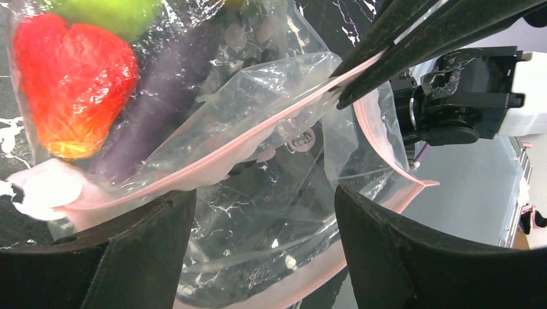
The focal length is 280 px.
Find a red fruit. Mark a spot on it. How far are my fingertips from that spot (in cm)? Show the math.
Where the fingertips would meet: pixel (263, 190), depth ≈ 14.9 cm
Red fruit: pixel (71, 84), depth ≈ 14.5 cm
Ahead = object depth - fingertip depth = 14.5 - 14.9 = -0.4 cm
Right of the fingertips ≈ -10.2 cm
Down from the fingertips ≈ -5.6 cm
Straight-line distance = √(ahead² + right² + down²) = √((-0.4)² + (-10.2)² + (-5.6)²) = 11.6 cm
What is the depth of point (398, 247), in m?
0.08
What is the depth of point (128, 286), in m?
0.08
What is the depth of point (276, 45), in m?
0.30
